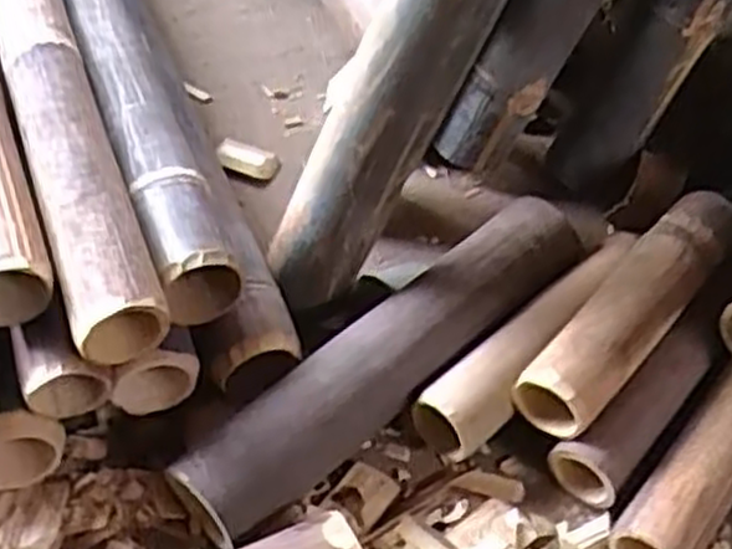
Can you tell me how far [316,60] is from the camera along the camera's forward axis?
3.161 ft

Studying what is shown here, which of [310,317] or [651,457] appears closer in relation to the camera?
[651,457]

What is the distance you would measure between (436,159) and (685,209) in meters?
0.232

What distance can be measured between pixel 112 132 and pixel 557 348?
35.7 centimetres

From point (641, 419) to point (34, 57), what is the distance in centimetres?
50.9

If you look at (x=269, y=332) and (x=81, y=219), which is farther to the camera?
(x=269, y=332)

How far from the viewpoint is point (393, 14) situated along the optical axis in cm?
58.1

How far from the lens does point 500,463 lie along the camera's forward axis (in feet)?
2.202

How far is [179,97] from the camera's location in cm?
82.6

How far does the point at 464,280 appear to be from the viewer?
0.694 metres

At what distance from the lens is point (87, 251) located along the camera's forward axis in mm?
566

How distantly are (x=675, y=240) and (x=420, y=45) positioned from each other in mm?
262

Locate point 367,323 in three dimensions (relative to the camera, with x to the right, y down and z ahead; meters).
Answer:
(0.001, 0.036, 0.675)

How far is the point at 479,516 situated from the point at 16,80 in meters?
0.454

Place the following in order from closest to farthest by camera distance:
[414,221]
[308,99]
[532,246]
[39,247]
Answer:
[39,247] < [532,246] < [414,221] < [308,99]

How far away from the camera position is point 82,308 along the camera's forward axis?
541 millimetres

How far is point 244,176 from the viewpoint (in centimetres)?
83.9

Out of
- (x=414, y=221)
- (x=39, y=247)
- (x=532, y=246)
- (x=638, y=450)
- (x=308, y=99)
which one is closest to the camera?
(x=39, y=247)

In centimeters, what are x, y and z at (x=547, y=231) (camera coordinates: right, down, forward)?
(14.3, -3.4, 72.8)

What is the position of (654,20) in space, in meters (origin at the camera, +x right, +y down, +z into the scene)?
(0.235, -0.207, 0.750)

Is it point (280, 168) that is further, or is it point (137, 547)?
point (280, 168)

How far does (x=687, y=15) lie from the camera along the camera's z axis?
2.403 ft

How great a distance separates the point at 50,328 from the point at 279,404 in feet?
0.499
